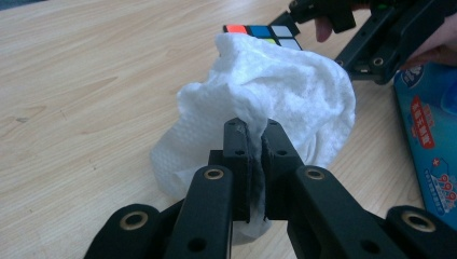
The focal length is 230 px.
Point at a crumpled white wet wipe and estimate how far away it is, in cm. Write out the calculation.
Pixel: (269, 92)
Edge pixels: (232, 33), (259, 158)
Size in the image = √((259 - 232)² + (158 - 33)²) = 128 px
Real size ≈ 5.9 cm
Depth = focal length × real size / size in the image = 230 × 5.9 / 128 = 10.6 cm
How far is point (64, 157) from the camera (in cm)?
19.7
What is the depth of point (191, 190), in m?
0.064
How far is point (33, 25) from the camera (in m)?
0.294
